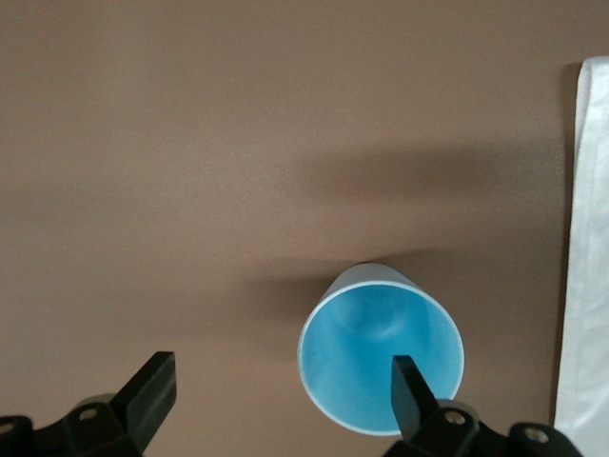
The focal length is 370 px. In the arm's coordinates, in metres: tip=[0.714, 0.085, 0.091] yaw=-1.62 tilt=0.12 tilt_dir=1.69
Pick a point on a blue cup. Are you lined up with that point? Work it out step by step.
Blue cup: at (373, 316)
Spot straight below the gripper: (308, 307)
Offset right in the image ≈ 0.045 m
Offset up in the image ≈ -0.006 m
Image right, in the arm's axes = (cos(yaw), sin(yaw)) = (cos(-1.62), sin(-1.62)) = (-0.049, -0.999)
Image up, in the arm's axes = (-sin(yaw), cos(yaw)) = (0.999, -0.049)
Move = offset right · image right + offset up · image up = 0.045 · (-0.049, -0.999) + (-0.006) · (0.999, -0.049) = (-0.008, -0.045) m
New position = tip + move = (0.714, 0.085) + (-0.008, -0.045) = (0.706, 0.040) m
Distance to move = √((-0.008)² + (-0.045)²) = 0.046 m
Lined up (within 0.02 m)? 0.046 ≥ 0.02, so no
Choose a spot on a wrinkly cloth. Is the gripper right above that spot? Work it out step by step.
Wrinkly cloth: at (582, 399)
Spot straight below the gripper: (308, 307)
Offset right in the image ≈ 0.183 m
Offset up in the image ≈ -0.060 m
Image right, in the arm's axes = (cos(yaw), sin(yaw)) = (cos(-1.62), sin(-1.62)) = (-0.049, -0.999)
Image up, in the arm's axes = (-sin(yaw), cos(yaw)) = (0.999, -0.049)
Move = offset right · image right + offset up · image up = 0.183 · (-0.049, -0.999) + (-0.060) · (0.999, -0.049) = (-0.069, -0.180) m
New position = tip + move = (0.714, 0.085) + (-0.069, -0.180) = (0.645, -0.095) m
Distance to move = √((-0.069)² + (-0.180)²) = 0.193 m
Lined up (within 0.02 m)? 0.193 ≥ 0.02, so no
